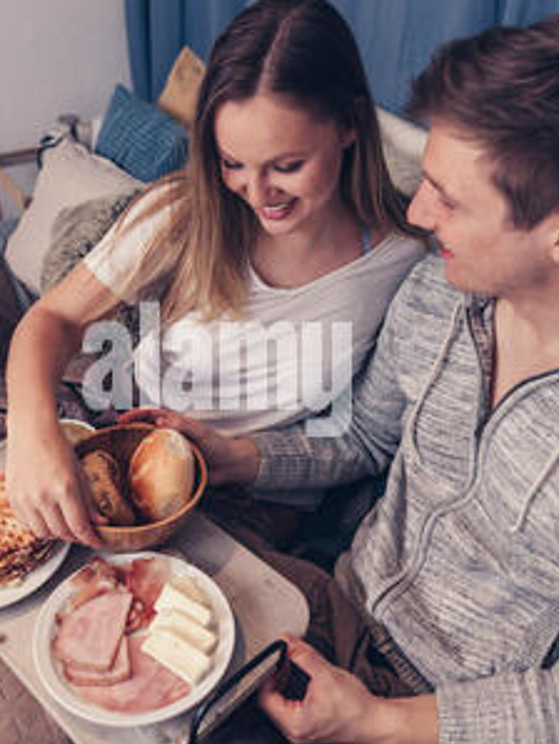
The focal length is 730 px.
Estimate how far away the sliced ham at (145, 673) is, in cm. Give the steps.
Edges: (78, 697), (143, 637)
True size ≈ 8.8 cm
Apparent size = √((143 - 78)² + (697 - 637)²) = 88 px
Distance = focal length × true size / apparent size = 730 × 8.8 / 88 = 73.0 cm
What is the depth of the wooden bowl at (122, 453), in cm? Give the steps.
Edges: (78, 455), (201, 455)
True size ≈ 14.4 cm
Apparent size = 201 - 78 = 123 px
Distance = focal length × true size / apparent size = 730 × 14.4 / 123 = 85.5 cm
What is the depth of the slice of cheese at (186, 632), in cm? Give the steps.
Edges: (153, 618), (216, 642)
True size ≈ 7.0 cm
Apparent size = √((216 - 153)² + (642 - 618)²) = 67 px
Distance = focal length × true size / apparent size = 730 × 7.0 / 67 = 76.3 cm
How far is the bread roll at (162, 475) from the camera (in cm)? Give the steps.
Edges: (162, 428), (162, 521)
True size ≈ 10.8 cm
Apparent size = 521 - 428 = 93 px
Distance = focal length × true size / apparent size = 730 × 10.8 / 93 = 84.8 cm
